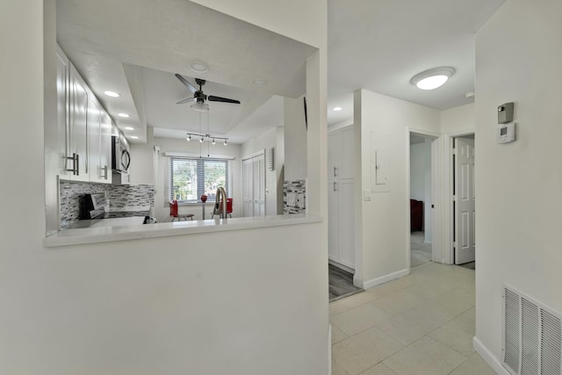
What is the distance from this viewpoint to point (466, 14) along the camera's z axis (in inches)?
65.1

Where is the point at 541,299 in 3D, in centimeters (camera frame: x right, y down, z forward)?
(153, 66, 126)

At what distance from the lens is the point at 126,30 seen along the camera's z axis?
1235 mm

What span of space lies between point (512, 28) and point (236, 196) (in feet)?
20.5

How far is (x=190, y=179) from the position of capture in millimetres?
6367

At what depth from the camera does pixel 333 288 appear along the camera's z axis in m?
2.89

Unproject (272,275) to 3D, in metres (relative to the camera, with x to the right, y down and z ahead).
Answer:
(-0.05, 0.51, 1.26)

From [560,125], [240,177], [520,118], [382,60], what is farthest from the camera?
[240,177]

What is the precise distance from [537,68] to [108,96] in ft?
11.1

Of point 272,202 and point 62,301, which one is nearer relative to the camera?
point 62,301

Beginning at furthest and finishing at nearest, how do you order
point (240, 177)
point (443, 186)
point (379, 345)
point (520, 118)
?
point (240, 177)
point (443, 186)
point (379, 345)
point (520, 118)

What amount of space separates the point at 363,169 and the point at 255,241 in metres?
2.20

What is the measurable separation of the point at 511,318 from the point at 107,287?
2.40m

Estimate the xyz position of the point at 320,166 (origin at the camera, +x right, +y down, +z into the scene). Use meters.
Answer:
(0.27, -0.14, 1.48)

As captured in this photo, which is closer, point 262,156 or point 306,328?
point 306,328

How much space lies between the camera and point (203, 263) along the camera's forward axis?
1047mm

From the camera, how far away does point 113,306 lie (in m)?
0.87

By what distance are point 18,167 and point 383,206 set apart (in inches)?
131

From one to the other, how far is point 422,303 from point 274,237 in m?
2.33

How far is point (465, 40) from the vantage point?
1949 millimetres

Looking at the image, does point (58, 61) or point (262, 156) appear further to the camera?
point (262, 156)

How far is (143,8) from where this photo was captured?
3.58 ft

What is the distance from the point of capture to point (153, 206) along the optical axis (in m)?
5.01
